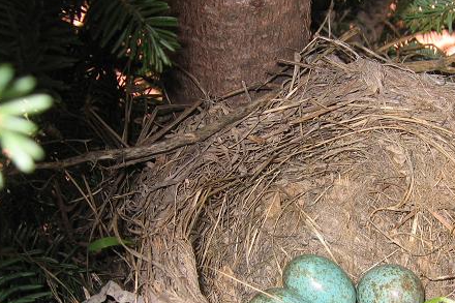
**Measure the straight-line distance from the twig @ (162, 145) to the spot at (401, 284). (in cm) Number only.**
10.5

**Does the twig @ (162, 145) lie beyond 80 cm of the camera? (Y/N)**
N

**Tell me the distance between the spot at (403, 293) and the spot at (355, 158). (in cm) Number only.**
6.7

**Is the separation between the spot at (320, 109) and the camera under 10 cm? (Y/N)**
N

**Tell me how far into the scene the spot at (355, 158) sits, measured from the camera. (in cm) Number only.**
36.7

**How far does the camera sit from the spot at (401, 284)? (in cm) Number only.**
33.0

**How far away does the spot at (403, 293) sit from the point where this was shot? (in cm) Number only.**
32.9

